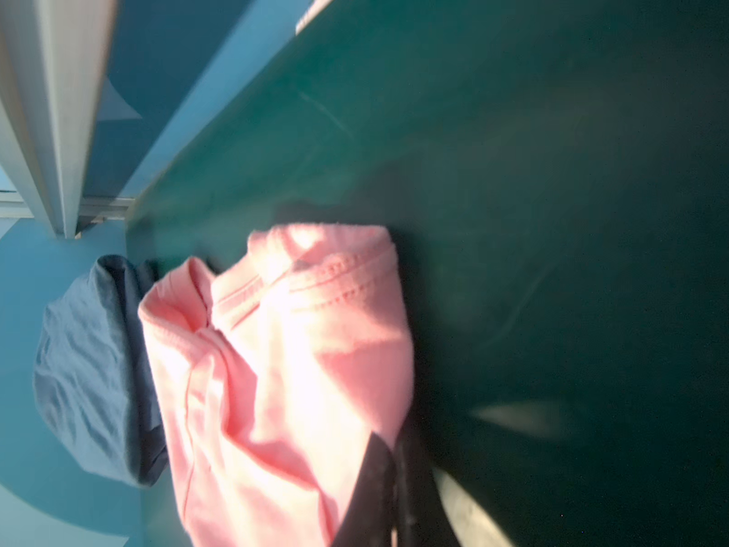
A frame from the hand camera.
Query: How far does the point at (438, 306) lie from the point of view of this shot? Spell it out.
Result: Nine centimetres
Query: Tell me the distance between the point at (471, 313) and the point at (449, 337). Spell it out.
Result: One centimetre
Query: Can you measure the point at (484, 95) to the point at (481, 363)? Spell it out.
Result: Six centimetres
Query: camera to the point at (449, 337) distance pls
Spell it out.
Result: Nine centimetres
